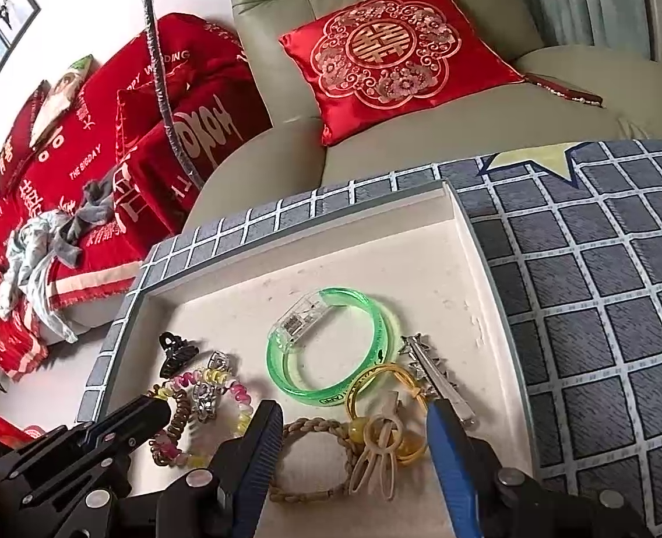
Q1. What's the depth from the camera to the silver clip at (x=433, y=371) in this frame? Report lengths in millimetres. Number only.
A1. 171

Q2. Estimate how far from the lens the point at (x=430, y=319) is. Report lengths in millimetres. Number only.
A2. 202

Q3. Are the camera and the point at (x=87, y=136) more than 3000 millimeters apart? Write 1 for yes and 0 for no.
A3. 0

